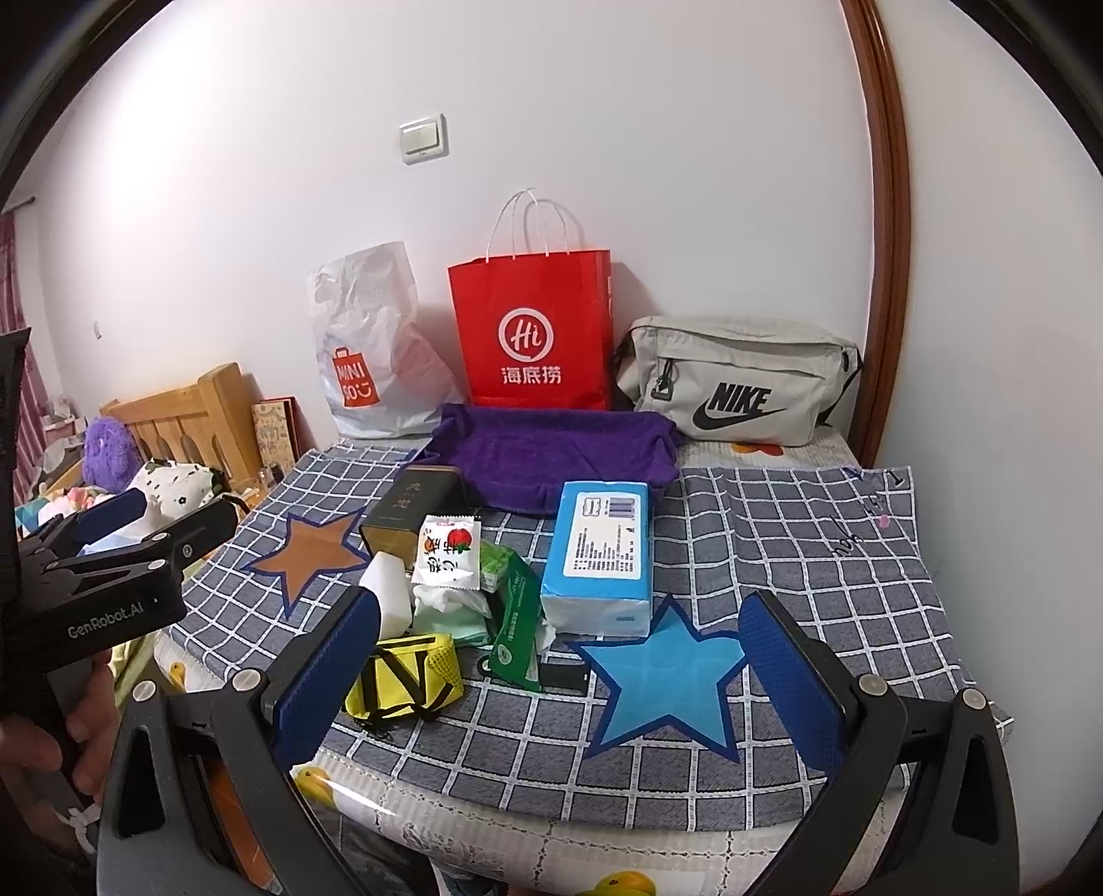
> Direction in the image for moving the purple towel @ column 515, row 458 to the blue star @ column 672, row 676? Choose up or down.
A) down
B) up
A)
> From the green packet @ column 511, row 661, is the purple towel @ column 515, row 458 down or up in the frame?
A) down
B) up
B)
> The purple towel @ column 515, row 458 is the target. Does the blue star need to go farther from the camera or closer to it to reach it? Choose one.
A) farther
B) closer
A)
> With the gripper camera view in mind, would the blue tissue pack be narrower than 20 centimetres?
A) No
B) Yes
B)
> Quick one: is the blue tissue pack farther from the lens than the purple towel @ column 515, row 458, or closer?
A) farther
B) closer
B)
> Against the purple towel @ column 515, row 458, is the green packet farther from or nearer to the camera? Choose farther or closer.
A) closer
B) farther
A)
